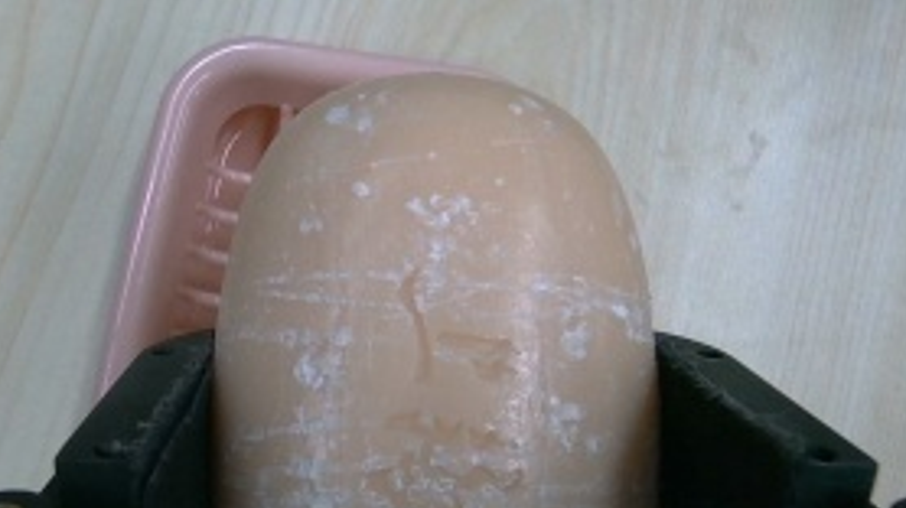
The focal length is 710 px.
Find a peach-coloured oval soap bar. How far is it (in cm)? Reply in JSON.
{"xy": [438, 392], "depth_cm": 7.4}
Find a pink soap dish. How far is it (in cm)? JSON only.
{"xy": [236, 92], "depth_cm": 16.5}
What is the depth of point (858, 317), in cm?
17.3
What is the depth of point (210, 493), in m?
0.085
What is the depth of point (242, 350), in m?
0.082
